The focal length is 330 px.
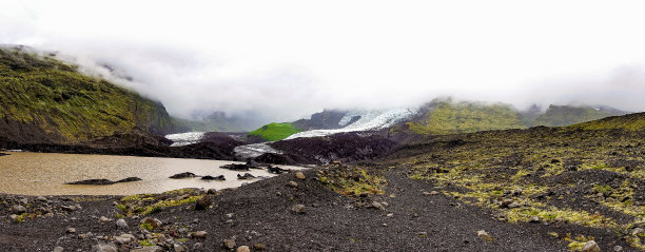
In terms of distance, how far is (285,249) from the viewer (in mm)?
10625

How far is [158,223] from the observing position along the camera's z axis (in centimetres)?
1288

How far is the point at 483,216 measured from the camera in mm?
18156

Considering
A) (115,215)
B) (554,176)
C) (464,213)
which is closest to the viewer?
(115,215)

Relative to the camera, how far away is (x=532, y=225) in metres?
15.8

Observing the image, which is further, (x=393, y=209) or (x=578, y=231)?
(x=393, y=209)

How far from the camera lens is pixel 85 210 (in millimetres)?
19000

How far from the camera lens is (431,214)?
18219 millimetres

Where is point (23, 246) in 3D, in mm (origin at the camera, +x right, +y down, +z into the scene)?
(-8709, 3502, 9484)

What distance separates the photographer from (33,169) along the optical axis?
50.6 metres

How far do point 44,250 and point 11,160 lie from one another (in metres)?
70.6

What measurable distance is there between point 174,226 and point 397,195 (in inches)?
655

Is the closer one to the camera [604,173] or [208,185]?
[604,173]

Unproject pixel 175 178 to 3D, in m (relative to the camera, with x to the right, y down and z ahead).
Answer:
(-22.65, 8.12, 50.12)

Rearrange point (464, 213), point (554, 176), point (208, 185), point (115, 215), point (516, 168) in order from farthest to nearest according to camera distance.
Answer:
point (208, 185), point (516, 168), point (554, 176), point (464, 213), point (115, 215)

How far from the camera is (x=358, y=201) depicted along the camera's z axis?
1923 cm

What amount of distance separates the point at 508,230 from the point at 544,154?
29.2 meters

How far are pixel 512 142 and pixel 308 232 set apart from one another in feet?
199

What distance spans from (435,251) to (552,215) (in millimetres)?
9294

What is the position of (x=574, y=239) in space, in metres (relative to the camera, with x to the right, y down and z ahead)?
(10.22, 4.61, 13.17)

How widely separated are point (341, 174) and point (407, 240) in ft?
43.7

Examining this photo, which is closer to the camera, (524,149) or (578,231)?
(578,231)

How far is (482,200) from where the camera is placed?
22.3 metres
